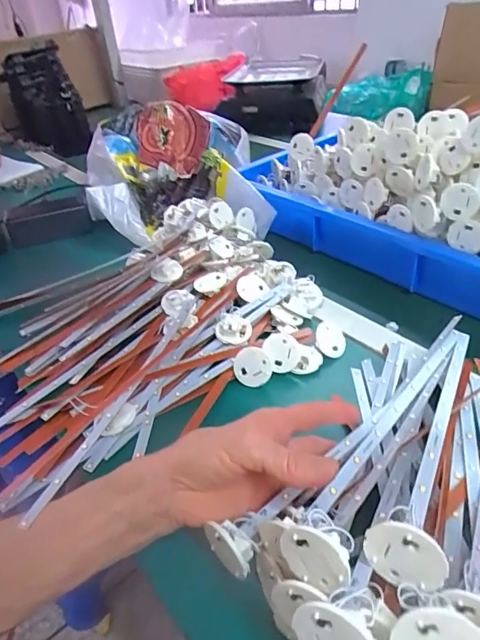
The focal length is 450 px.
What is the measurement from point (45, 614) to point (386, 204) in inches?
41.95

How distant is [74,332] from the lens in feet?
1.622

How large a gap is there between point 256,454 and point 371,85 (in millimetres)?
2645

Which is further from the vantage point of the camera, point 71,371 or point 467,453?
point 71,371

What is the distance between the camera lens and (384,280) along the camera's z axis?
0.591 m

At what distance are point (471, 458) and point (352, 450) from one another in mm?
88

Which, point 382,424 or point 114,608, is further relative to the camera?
point 114,608

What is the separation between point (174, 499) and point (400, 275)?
16.16 inches

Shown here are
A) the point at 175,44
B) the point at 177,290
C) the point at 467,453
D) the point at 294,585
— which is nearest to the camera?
the point at 294,585

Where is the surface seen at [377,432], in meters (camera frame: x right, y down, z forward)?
(0.104, 0.086, 0.341)

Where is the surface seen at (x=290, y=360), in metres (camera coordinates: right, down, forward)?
(0.051, 0.041, 0.455)

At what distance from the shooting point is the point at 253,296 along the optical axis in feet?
1.725

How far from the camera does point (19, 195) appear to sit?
0.964 meters

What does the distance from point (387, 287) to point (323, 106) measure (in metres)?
0.747

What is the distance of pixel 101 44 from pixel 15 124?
0.457 meters

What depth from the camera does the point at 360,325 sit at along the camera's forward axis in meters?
0.515

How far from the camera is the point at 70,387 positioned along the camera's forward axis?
1.458 feet

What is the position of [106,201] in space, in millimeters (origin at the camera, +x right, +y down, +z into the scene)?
(-218, -195, 735)

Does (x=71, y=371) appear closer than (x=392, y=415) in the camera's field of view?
No

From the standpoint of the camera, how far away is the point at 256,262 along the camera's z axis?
1.922ft

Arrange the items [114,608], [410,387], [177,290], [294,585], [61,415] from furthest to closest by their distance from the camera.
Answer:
[114,608], [177,290], [61,415], [410,387], [294,585]

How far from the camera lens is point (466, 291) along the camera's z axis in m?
0.501

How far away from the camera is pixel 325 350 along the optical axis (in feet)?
1.535
